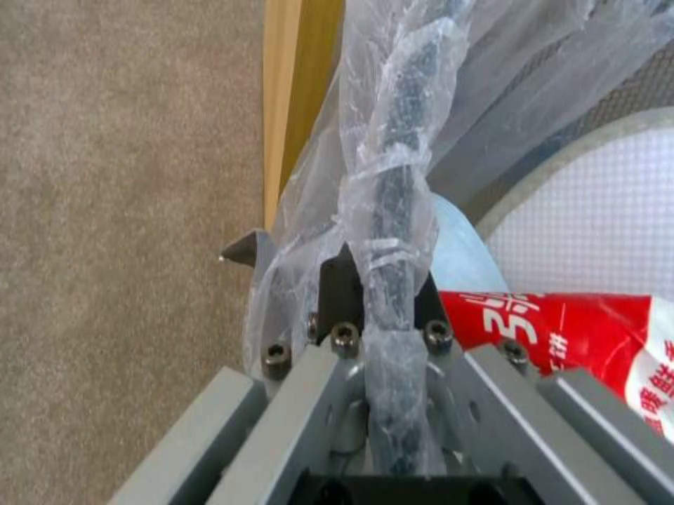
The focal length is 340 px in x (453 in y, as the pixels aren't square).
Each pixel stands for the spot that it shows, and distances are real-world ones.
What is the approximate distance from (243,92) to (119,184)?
0.699 feet

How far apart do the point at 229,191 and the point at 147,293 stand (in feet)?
0.467

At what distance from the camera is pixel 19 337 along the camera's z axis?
334 millimetres

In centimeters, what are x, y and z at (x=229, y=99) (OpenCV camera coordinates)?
(-16.5, -18.0, 52.8)

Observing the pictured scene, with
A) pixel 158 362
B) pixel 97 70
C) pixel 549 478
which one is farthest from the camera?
pixel 97 70

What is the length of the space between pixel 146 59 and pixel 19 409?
389mm

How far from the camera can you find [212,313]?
1.291 ft

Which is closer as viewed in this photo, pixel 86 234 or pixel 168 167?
pixel 86 234

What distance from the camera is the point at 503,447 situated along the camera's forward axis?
7.4 centimetres

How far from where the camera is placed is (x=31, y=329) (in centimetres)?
33.9

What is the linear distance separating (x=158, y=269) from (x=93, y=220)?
0.089 m

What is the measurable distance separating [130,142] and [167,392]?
0.261 m

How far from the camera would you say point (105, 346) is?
35.1 cm

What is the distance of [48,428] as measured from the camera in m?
0.313

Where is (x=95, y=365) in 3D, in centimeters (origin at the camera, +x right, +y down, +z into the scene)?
(-24.2, 8.3, 34.1)

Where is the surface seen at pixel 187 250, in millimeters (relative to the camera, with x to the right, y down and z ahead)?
(-180, -4, 415)

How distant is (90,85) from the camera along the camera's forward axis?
47.2cm

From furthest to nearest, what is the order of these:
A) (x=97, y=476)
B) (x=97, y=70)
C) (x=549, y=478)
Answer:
(x=97, y=70) → (x=97, y=476) → (x=549, y=478)

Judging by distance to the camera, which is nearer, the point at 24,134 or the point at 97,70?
the point at 24,134

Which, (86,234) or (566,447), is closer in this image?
(566,447)

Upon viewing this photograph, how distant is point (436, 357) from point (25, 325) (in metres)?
0.417

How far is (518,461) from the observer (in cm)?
6.9

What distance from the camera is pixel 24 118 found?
42.7 cm
